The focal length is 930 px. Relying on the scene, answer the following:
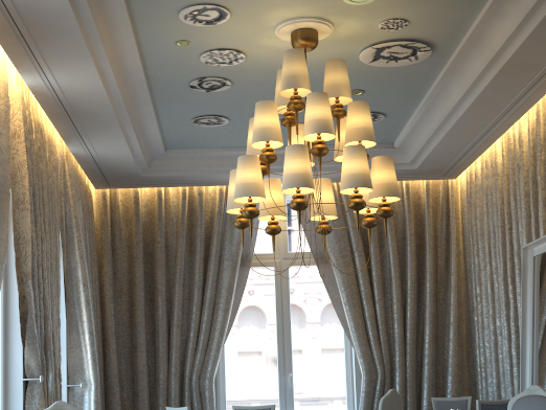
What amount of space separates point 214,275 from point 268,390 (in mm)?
7170

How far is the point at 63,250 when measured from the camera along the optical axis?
10759 mm

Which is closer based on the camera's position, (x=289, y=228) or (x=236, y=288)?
(x=236, y=288)

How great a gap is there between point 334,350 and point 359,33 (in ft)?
38.9

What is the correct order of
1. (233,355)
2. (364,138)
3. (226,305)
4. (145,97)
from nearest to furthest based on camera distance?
(364,138)
(145,97)
(226,305)
(233,355)

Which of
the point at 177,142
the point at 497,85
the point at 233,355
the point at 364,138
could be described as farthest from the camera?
the point at 233,355

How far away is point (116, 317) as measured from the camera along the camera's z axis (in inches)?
493

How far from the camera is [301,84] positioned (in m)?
7.60

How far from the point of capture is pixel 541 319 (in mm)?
9004

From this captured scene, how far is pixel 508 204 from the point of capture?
1089cm

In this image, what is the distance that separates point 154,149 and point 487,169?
13.7 feet

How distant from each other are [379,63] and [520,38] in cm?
147

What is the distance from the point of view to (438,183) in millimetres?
13098

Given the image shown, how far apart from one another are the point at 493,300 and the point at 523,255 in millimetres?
2225

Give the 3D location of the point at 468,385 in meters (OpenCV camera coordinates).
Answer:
(2.66, 2.46, 12.56)

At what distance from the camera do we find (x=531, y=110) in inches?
399

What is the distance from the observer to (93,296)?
11.6m

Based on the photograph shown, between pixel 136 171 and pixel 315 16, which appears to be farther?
pixel 136 171

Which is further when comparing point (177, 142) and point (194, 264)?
point (194, 264)

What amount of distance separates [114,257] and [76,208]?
195cm

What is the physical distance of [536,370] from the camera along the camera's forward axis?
9033mm

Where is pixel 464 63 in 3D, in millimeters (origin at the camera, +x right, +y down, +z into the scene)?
(1812, -1332, 8932)

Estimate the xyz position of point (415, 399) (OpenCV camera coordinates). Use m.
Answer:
(1.90, 2.58, 12.23)
